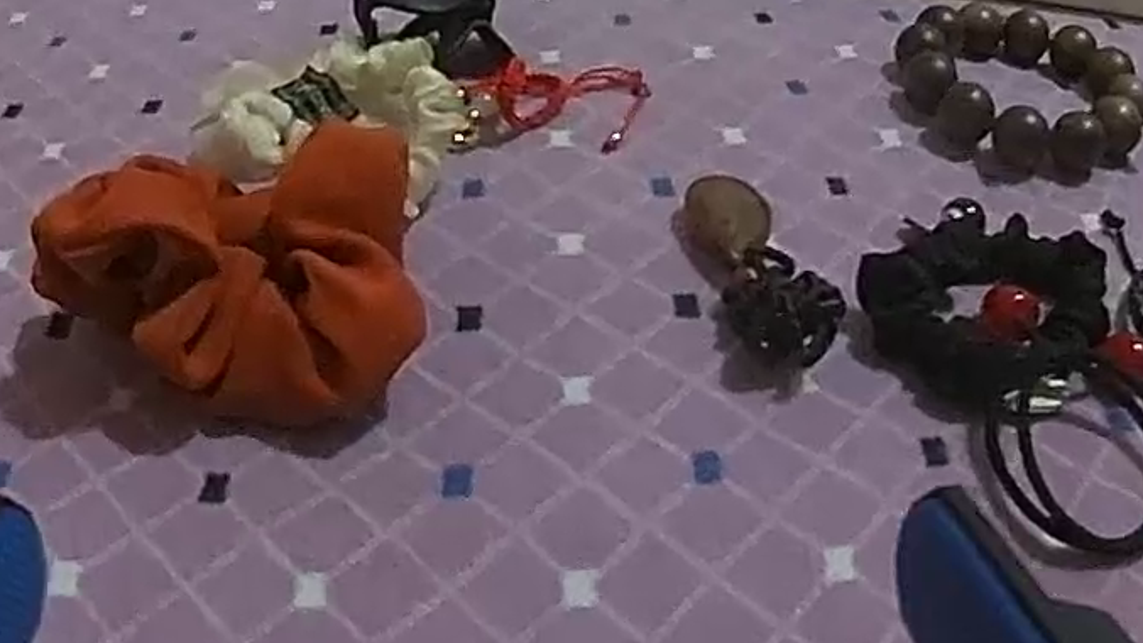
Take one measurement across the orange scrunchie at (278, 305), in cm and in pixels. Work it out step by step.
True size ≈ 5.7 cm
Opposite edges: (212, 173), (257, 421)
Apparent size = sqrt((257 - 212)^2 + (421 - 173)^2) = 252 px
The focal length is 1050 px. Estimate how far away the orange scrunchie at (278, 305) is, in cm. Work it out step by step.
Depth = focal length * true size / apparent size = 1050 * 5.7 / 252 = 23.8 cm
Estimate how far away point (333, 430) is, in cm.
22.9
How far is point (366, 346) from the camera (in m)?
0.215
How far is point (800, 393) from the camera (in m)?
0.229
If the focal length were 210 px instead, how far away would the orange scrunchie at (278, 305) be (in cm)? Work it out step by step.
Depth = focal length * true size / apparent size = 210 * 5.7 / 252 = 4.8 cm
